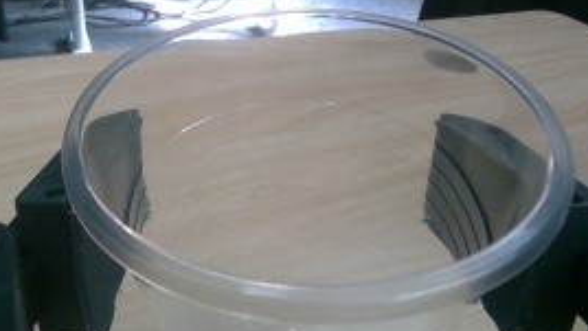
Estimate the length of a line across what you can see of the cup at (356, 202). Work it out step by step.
Actual span ≈ 6.9 cm
Edges: (73, 202), (567, 202)
Span in the image = 567 − 73 = 494 px
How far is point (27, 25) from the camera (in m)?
1.784
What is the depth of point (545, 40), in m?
0.503
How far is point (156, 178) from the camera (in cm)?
11.7
